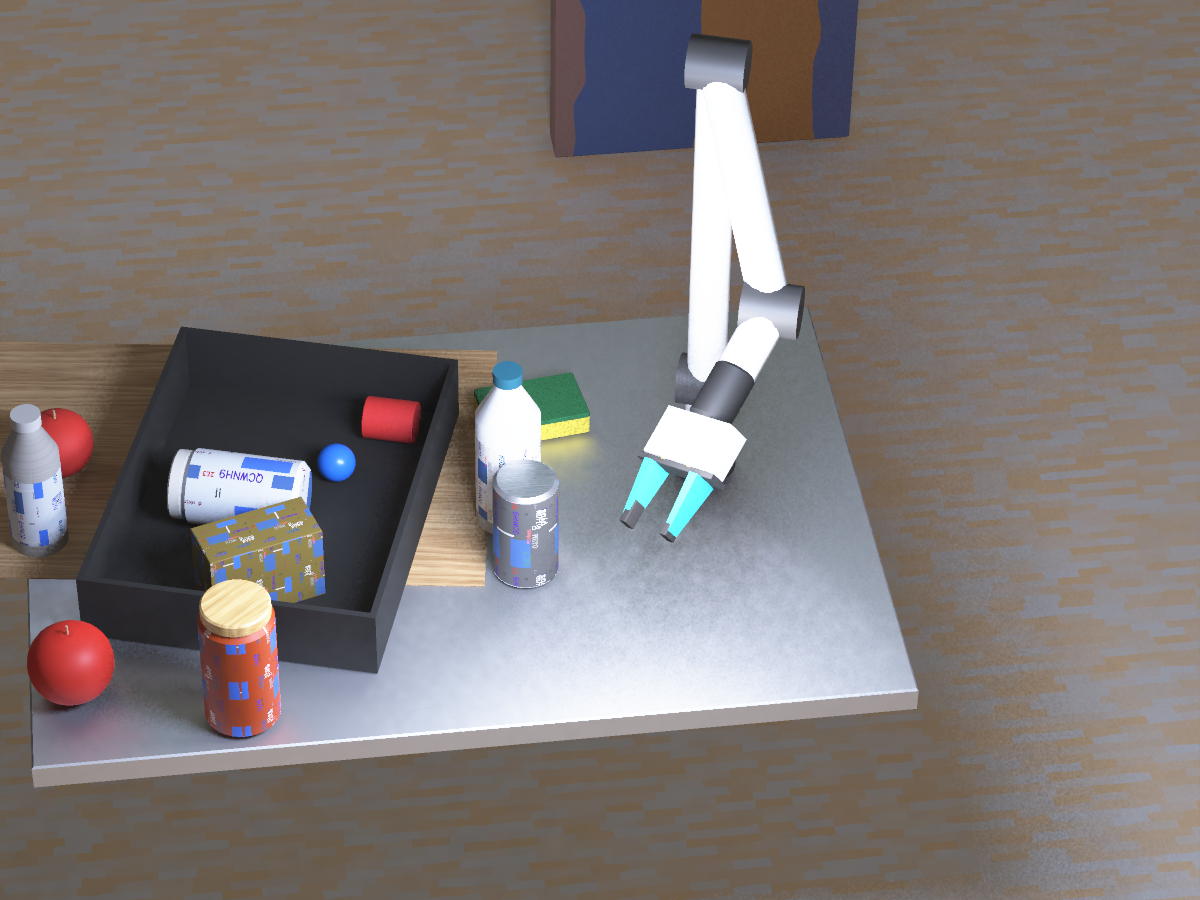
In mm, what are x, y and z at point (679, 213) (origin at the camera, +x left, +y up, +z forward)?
(-114, 339, 5152)

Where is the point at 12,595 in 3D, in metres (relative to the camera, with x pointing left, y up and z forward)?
(0.740, -0.183, 4.535)

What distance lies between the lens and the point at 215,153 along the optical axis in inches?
206.57

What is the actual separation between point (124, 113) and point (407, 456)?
1698 millimetres

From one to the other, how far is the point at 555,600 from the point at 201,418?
18.33 inches

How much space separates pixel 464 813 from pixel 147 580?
0.76 meters

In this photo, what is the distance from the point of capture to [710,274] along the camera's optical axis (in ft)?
11.76

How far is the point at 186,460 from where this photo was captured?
11.997 feet

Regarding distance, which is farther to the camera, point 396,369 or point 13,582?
point 13,582

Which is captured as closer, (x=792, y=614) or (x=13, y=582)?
(x=792, y=614)

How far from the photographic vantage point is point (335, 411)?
3830 mm

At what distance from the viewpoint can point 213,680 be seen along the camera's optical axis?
342.2 cm

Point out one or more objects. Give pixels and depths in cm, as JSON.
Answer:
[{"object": "bottle", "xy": [503, 433], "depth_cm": 359.9}, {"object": "cylinder", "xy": [391, 419], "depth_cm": 376.4}]

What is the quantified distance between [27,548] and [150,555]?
0.408 ft

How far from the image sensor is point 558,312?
16.331 feet

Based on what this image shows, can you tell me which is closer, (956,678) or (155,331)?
(956,678)

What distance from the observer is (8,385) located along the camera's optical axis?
3861mm

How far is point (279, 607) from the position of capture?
3.50 metres
